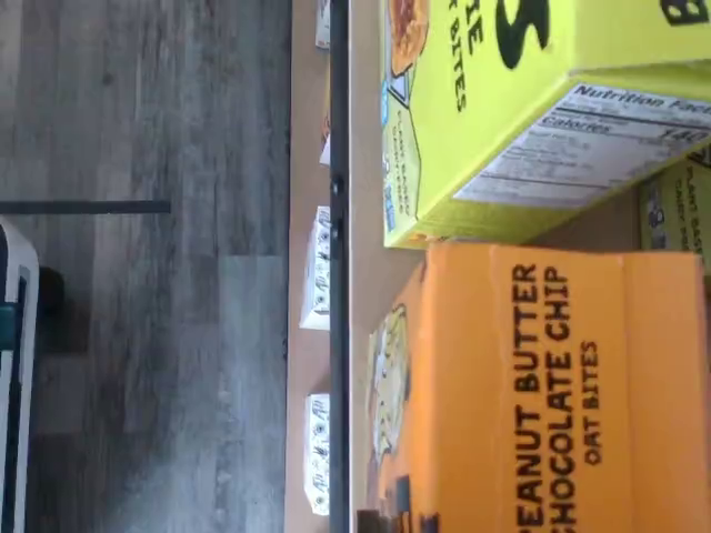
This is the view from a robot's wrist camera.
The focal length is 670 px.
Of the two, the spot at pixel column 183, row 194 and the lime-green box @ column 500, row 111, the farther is the spot at pixel column 183, row 194.
